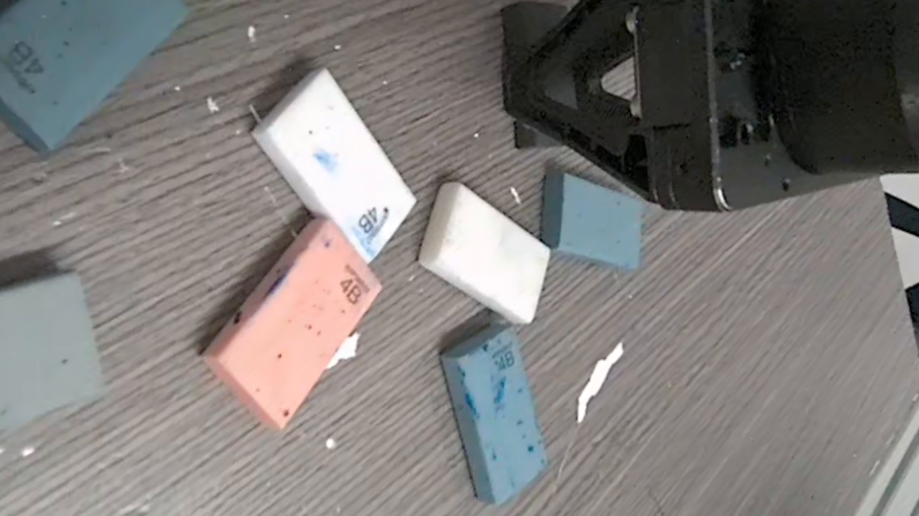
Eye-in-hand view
**Question:** Give me the longest visible dimension of the pink eraser at [299, 316].
**Answer:** 5 cm

**Question:** More than 1.2 cm wide: is that true of the pink eraser at [299, 316]?
**Answer:** Yes

**Question:** How far from the camera would you say the white eraser at [316, 142] is?
**Answer:** 24 cm

